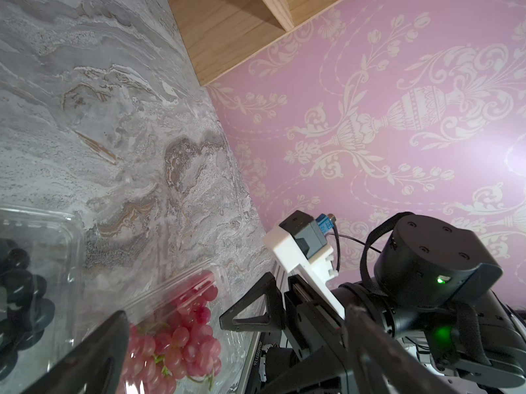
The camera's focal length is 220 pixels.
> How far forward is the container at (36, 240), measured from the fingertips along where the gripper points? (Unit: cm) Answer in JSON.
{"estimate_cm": 9.1}
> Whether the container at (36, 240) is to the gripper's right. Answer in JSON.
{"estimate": false}
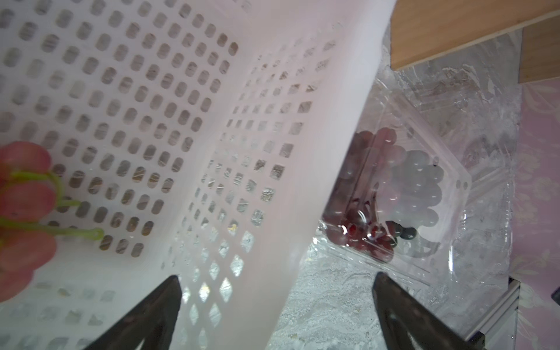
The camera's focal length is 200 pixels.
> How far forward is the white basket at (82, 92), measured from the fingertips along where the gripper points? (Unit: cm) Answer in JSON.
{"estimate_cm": 6.6}
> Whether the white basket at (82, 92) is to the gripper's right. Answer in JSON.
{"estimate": false}
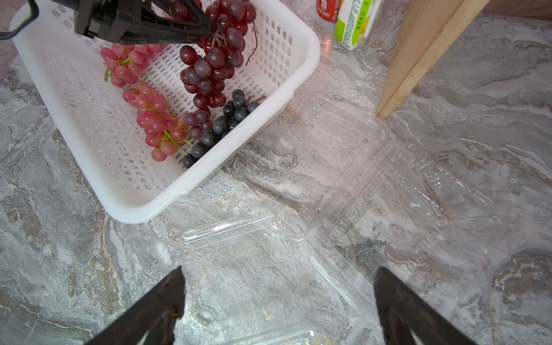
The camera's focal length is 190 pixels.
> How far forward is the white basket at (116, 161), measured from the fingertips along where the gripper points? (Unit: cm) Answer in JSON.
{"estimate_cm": 13.2}
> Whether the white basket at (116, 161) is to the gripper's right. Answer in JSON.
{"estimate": false}
